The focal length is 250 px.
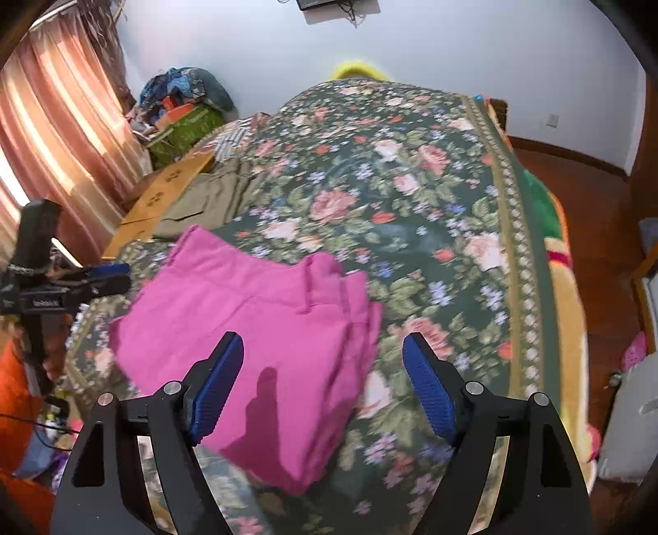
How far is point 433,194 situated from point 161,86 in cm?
185.3

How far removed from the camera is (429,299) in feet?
0.74

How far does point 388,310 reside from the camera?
212mm

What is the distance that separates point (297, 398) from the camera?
13.7cm

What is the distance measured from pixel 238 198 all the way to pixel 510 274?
41.3 cm

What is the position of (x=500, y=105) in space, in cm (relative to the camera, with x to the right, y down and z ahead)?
(60.5, -57.2, 57.2)

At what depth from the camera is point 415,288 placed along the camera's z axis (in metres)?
0.23

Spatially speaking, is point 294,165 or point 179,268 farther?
point 294,165

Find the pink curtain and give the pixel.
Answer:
[62,136]

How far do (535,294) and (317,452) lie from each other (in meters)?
0.26

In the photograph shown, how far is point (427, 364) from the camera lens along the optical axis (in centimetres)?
8.8

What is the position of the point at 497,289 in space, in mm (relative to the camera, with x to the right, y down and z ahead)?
(181, 18, 221)

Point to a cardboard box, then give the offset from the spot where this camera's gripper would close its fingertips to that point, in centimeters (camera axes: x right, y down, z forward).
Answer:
[165, 194], offset (-55.4, -30.6, 60.2)

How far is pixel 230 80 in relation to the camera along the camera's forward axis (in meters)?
1.26

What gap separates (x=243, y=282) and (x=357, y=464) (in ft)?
0.54

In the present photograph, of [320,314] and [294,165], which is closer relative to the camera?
[320,314]

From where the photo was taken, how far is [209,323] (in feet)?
0.60

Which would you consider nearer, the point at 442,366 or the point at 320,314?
the point at 442,366

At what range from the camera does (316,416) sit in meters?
0.13
